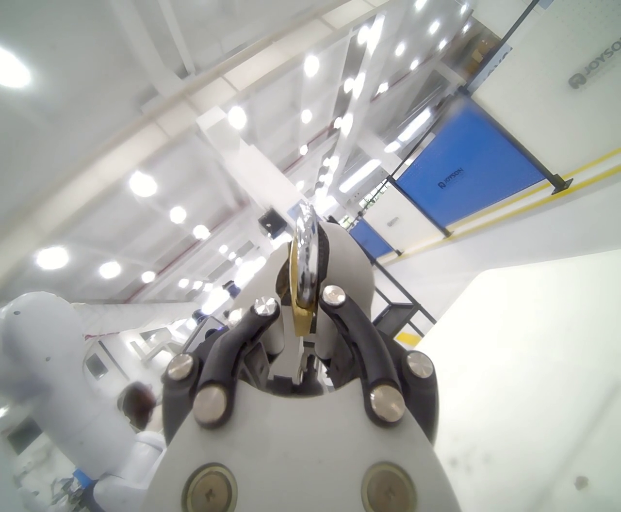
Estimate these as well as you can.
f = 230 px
Question: How long would a straight line from the surface at (131, 130) to the surface at (239, 166) be? No need to be exact. Spell it out.
Answer: four feet

Question: How long would a straight line from the surface at (496, 260) to the surface at (315, 23) be? No need to be exact. Spell it out.
Answer: twelve feet

Question: How long would a straight line from the surface at (394, 327) to the surface at (114, 311) be? No need to be exact. Spell it out.
Answer: eighteen feet

Question: distance from camera to the surface at (239, 166)? No need to be exact. Spell it out.
Answer: eleven feet

Question: The surface at (114, 311) is how far from the camera? No need to be exact. Spell it out.
Answer: fifteen feet

